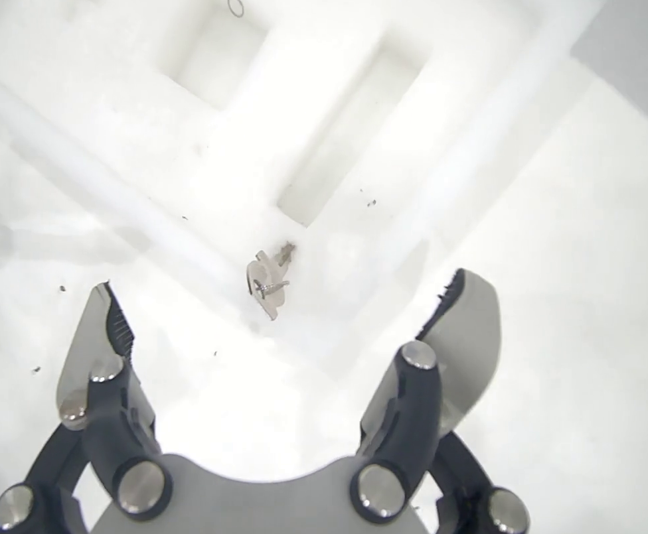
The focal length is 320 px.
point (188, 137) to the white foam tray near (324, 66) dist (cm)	8
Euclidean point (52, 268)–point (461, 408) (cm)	28
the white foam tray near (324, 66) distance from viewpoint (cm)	15
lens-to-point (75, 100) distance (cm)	15
